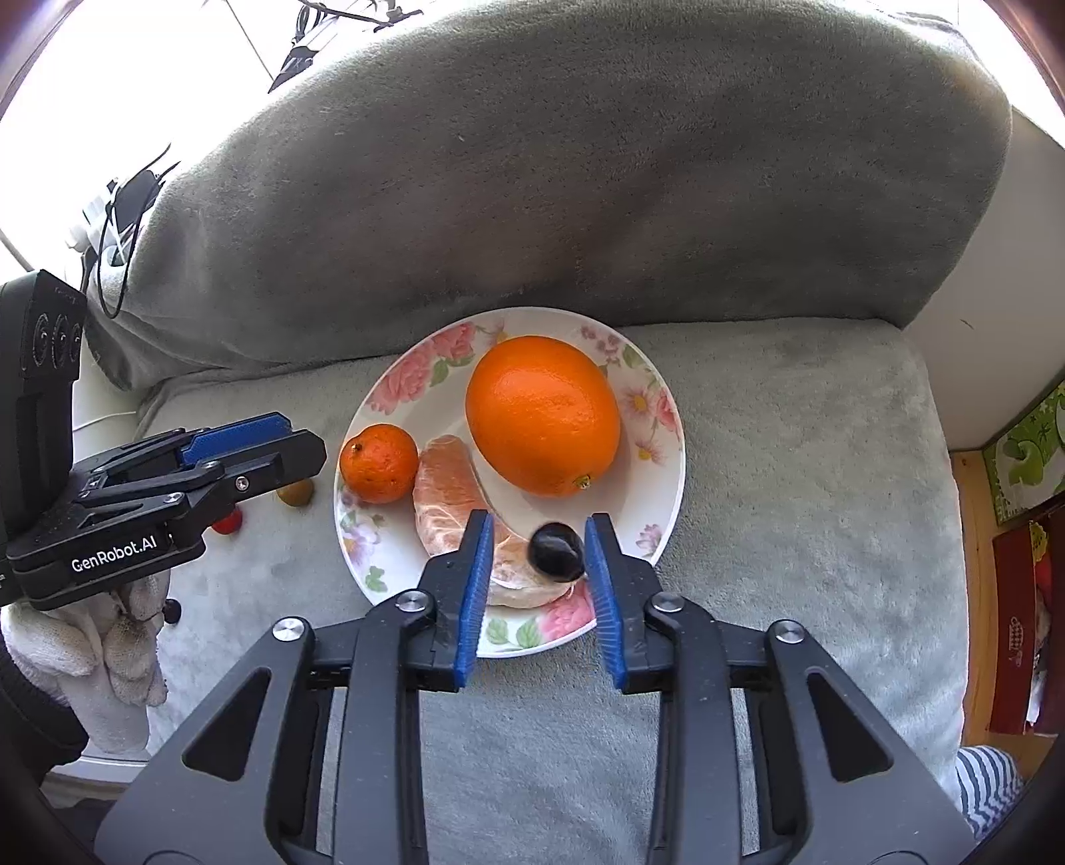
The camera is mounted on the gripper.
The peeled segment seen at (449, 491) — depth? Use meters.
Around 0.196 m.
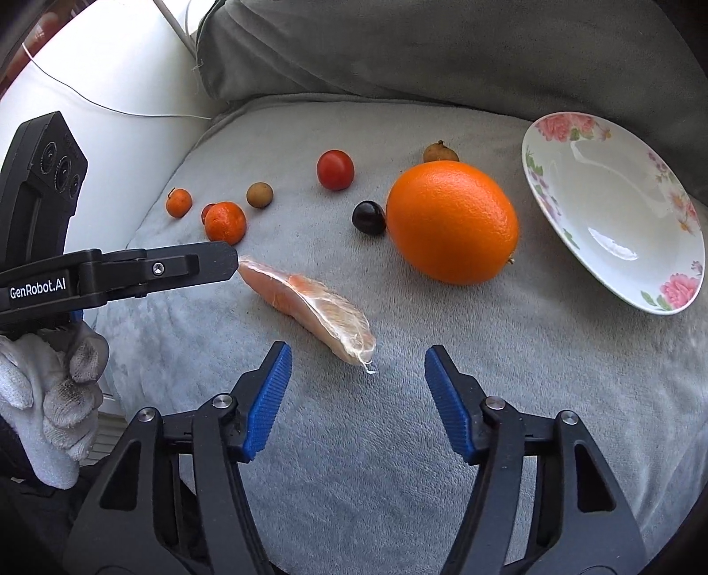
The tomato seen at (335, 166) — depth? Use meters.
Around 0.199 m.
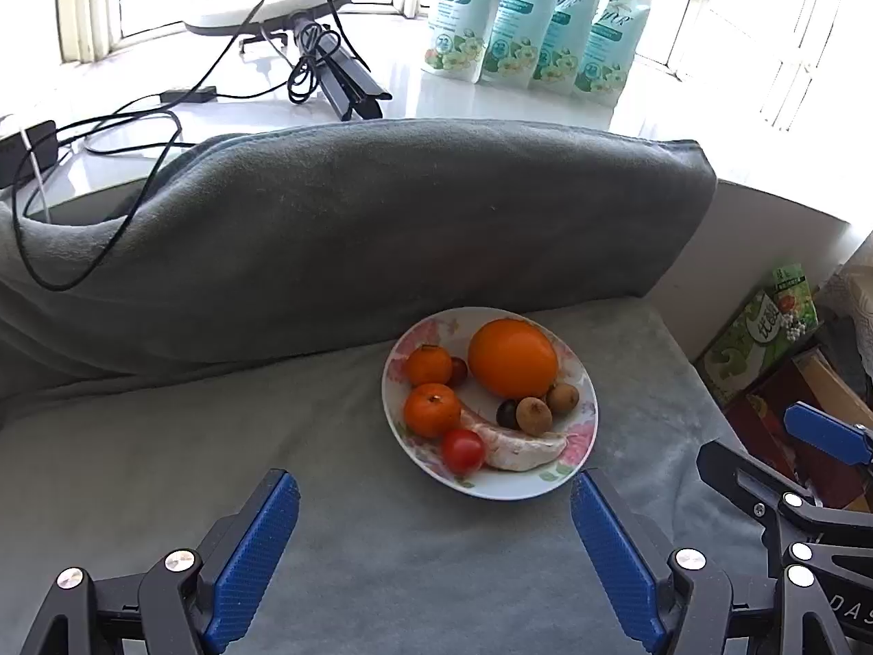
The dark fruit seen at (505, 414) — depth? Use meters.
Around 0.331 m.
